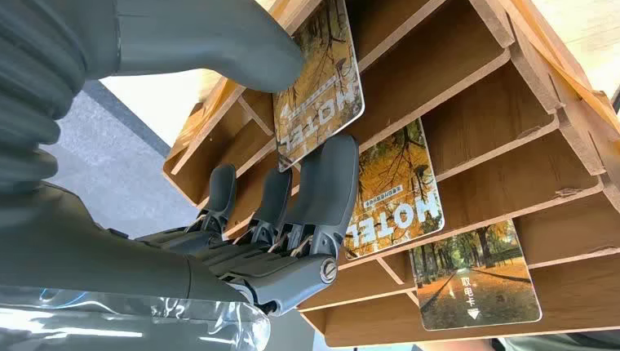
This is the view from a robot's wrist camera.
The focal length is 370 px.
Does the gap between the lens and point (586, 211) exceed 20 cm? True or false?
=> False
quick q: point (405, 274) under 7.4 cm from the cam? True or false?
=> False
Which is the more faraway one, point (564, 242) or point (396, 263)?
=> Point (396, 263)
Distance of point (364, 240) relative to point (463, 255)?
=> Around 4.1 cm
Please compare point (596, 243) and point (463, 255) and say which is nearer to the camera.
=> Point (596, 243)
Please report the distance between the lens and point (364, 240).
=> Around 13.5 cm
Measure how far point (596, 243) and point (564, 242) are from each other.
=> Around 0.9 cm
